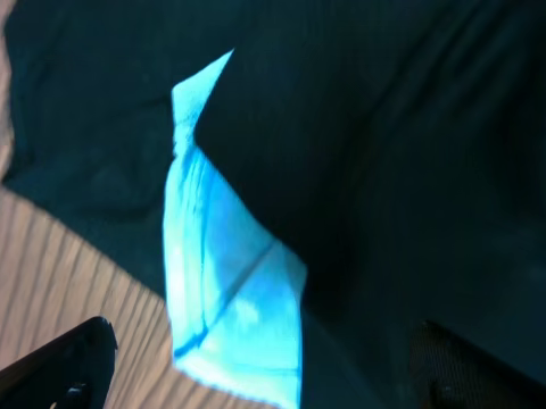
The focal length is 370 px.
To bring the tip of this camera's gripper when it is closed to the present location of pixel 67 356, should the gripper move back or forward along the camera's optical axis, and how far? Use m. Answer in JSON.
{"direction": "back", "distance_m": 0.023}

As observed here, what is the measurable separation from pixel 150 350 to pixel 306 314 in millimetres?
84

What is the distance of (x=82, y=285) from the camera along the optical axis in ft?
0.600

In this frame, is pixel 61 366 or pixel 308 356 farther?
pixel 308 356

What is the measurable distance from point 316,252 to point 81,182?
0.361ft

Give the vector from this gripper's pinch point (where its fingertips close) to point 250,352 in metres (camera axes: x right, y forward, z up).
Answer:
(-0.007, 0.077, -0.035)

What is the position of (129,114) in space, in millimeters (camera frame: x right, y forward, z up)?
(-60, 152, 38)

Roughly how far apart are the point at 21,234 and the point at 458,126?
0.679 feet

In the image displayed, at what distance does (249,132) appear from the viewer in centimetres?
14.8

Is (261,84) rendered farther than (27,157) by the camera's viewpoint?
No

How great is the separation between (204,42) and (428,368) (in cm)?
13.4

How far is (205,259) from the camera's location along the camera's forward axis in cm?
16.3

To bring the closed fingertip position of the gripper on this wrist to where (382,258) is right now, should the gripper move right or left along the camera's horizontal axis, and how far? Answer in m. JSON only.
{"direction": "right", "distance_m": 0.049}

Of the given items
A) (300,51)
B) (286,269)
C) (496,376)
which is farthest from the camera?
(286,269)

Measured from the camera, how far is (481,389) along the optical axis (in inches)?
2.60

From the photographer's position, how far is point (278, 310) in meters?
0.165

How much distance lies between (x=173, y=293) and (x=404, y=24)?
0.148 meters

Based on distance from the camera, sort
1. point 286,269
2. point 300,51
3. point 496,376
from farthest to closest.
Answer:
point 286,269 > point 300,51 > point 496,376

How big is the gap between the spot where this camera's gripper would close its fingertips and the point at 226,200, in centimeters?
7.3

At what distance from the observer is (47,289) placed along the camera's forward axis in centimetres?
18.7

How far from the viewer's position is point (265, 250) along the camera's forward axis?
0.524ft

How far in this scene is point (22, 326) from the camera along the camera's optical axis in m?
0.195

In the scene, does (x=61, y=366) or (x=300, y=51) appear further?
(x=300, y=51)

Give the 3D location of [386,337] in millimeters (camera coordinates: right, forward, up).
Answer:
(49, 161, -58)

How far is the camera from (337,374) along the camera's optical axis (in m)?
0.168

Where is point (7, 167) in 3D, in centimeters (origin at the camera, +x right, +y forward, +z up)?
(-12.9, 17.4, 1.8)
